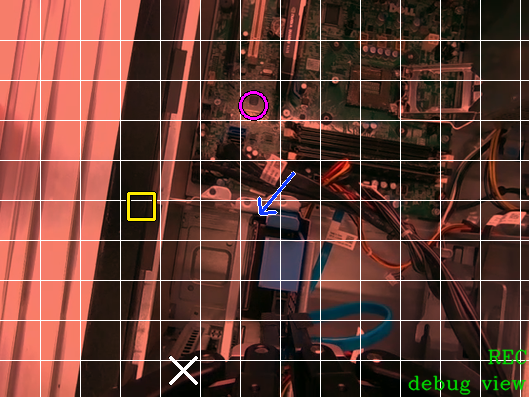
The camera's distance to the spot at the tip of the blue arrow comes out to 17.4 cm.
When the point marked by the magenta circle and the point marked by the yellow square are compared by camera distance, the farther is the point marked by the magenta circle.
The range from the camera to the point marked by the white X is 10.0 cm.
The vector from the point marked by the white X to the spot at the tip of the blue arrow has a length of 9.0 cm.
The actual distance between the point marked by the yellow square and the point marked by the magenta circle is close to 19.5 cm.
